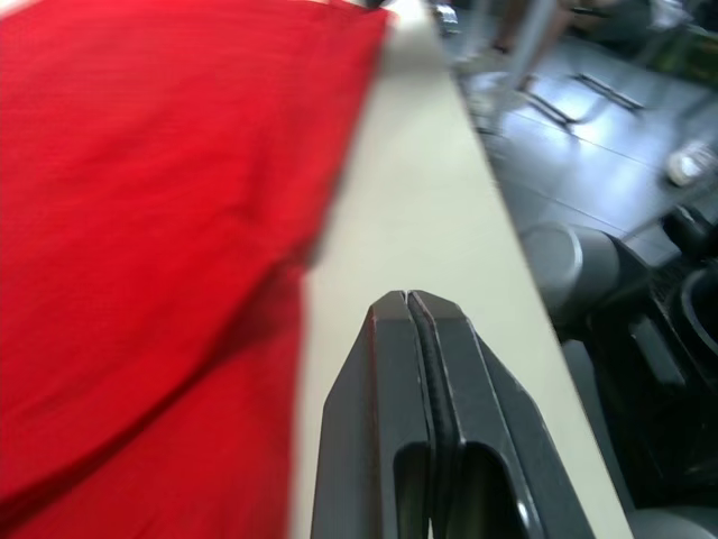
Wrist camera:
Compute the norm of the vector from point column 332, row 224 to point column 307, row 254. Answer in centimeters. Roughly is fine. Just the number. 2
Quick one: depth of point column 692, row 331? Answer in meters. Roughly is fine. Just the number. 0.26
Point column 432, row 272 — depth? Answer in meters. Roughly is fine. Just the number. 0.19
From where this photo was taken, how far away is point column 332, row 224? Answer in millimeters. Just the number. 201
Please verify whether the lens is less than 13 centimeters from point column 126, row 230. no
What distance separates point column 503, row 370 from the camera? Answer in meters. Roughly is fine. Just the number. 0.07
